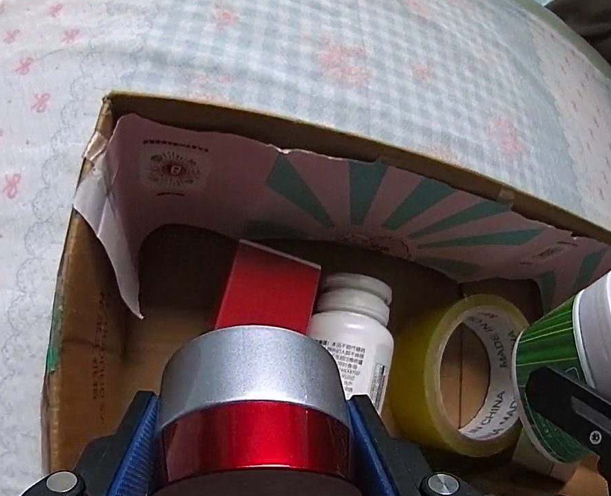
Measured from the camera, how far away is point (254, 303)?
7.06 inches

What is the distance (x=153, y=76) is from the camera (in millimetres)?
244

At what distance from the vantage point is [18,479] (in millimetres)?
149

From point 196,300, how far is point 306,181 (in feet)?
0.275

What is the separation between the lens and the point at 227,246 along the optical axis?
220 mm

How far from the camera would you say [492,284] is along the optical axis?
11.04 inches

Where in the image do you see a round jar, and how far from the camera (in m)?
(254, 425), 0.083 m

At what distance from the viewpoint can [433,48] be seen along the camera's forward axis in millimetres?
349

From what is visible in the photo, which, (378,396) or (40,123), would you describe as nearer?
(378,396)

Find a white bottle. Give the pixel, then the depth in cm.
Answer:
[354,336], 19.1 cm

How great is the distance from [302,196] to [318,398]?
110mm

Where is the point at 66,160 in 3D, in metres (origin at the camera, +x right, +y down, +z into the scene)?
(-0.133, -0.053, 0.208)

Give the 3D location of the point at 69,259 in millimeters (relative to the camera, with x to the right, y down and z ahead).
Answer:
(-67, 2, 107)

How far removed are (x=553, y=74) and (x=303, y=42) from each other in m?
0.350

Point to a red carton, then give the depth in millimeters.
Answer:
(265, 287), 183 millimeters

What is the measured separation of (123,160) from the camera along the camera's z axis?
0.143 metres

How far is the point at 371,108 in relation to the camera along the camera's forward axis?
29.4 cm

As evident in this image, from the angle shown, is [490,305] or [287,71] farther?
[287,71]

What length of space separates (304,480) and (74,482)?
4.8cm

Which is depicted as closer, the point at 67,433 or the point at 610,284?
the point at 67,433

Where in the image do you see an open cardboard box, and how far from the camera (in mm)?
[87,356], 123 mm
